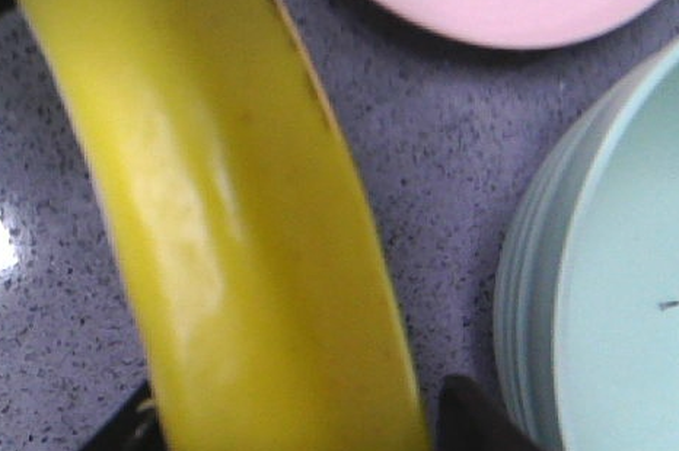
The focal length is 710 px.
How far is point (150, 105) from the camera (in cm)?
8.7
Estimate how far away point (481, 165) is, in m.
0.277
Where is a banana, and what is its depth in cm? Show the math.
Pixel: (233, 201)
Endpoints: (121, 274), (359, 183)
Span in pixels = √((359 - 121)² + (274 - 183)²) = 255 px
Physical span ≈ 3.4 cm
Distance from the camera = focal length × physical span / span in pixels = 710 × 3.4 / 255 = 9.5 cm
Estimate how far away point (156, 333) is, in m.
0.092
